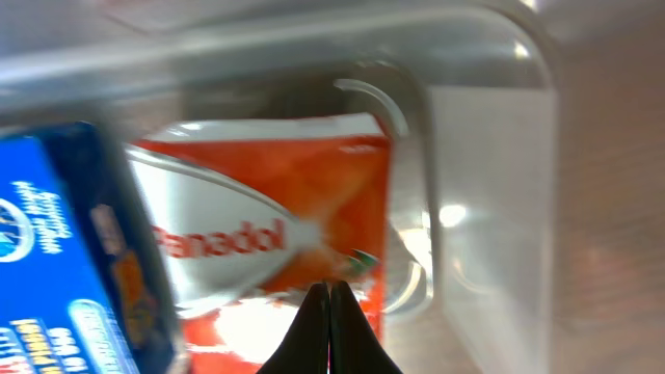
**Question:** Find the depth of the point at (650, 224). In mm, please.
**Answer:** 145 mm.

**Question:** What's the depth of the point at (330, 238) in this frame? In mm, please.
**Answer:** 110 mm.

**Question:** does the point at (620, 138) sit further than 63 mm away from the lens
**Answer:** Yes.

